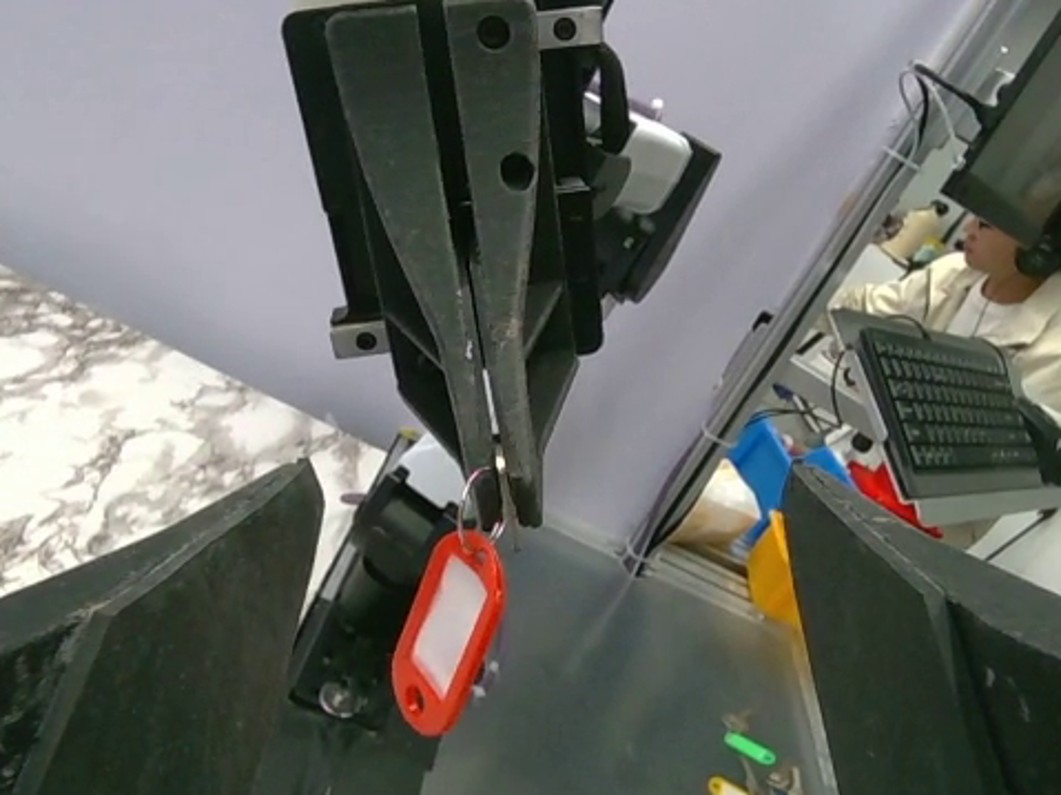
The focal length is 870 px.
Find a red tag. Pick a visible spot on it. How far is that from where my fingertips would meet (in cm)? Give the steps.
Where the fingertips would meet: pixel (549, 487), depth ≈ 14.9 cm
Red tag: pixel (450, 630), depth ≈ 17.8 cm
Forward = object depth - fingertip depth = 17.8 - 14.9 = 2.9 cm
Right of the fingertips ≈ -2.2 cm
Down from the fingertips ≈ 3.3 cm
Straight-line distance = √(forward² + right² + down²) = √(2.9² + (-2.2)² + 3.3²) = 4.9 cm
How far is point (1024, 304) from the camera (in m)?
1.559
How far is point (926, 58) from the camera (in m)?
0.801
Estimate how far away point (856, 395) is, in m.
0.910
